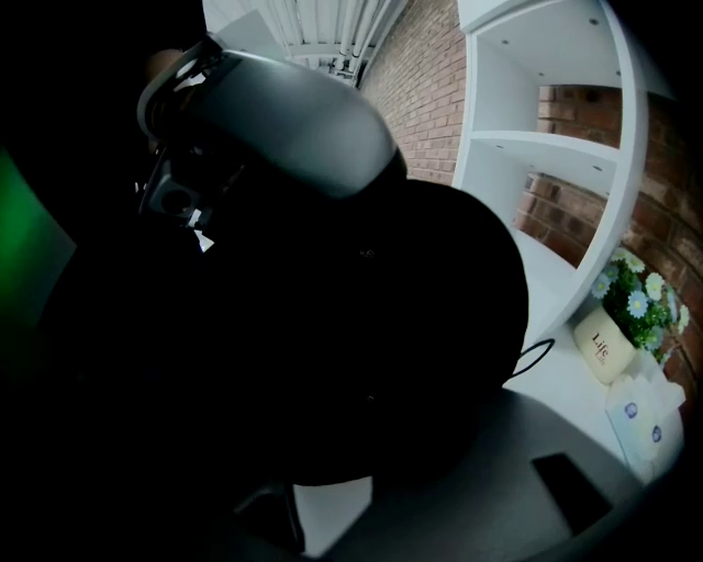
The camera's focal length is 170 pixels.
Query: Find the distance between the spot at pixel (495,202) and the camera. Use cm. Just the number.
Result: 29.7
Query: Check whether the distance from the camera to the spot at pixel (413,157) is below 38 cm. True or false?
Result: False
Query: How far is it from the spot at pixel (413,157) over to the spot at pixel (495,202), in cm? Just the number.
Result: 93.3
